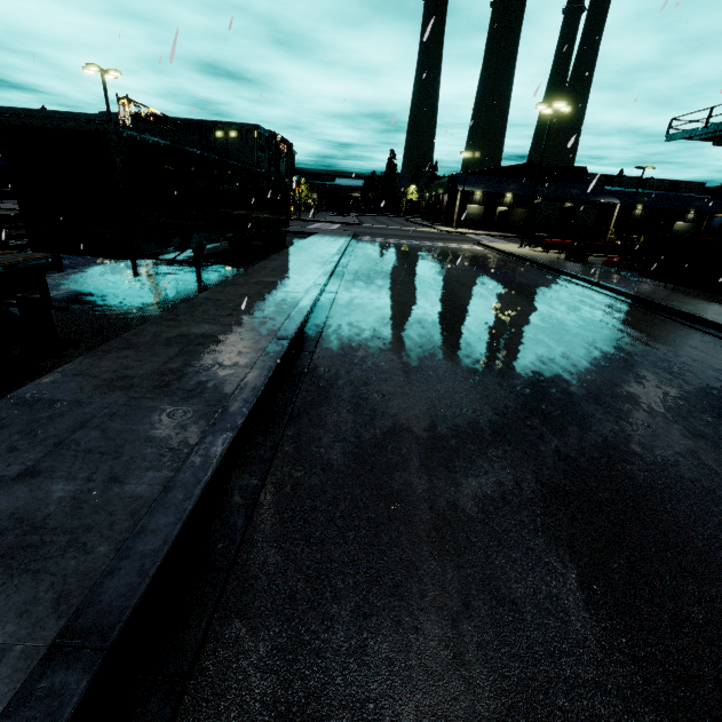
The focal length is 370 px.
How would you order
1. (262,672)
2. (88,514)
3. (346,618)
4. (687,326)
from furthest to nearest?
(687,326) → (88,514) → (346,618) → (262,672)

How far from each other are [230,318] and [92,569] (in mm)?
5672

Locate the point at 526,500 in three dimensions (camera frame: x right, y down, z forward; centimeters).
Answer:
(168, 141, 371)

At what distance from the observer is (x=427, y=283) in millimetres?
14263

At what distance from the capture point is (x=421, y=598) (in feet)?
8.85

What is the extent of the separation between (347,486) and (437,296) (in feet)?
31.1

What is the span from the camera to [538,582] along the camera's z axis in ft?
9.45

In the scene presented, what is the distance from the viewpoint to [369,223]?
55973mm

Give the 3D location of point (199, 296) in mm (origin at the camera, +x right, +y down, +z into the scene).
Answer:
(-3947, -1574, 8958)

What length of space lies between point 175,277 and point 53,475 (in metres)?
11.1

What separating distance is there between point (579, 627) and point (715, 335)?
11314 mm

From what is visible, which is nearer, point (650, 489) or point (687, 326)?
point (650, 489)

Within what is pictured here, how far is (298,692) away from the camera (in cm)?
213

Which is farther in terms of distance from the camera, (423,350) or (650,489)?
(423,350)

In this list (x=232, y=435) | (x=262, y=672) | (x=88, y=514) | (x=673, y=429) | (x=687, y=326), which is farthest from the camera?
(x=687, y=326)

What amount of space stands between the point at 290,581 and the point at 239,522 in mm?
689

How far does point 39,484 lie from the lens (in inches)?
122

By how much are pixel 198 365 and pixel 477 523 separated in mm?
4284

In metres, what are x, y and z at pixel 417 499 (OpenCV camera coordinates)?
(0.55, 1.36, 3.61)

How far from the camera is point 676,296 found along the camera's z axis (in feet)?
45.9

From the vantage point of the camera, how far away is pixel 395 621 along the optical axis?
2.53m

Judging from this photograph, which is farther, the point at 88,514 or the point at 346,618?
the point at 88,514

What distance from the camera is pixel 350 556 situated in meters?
2.98
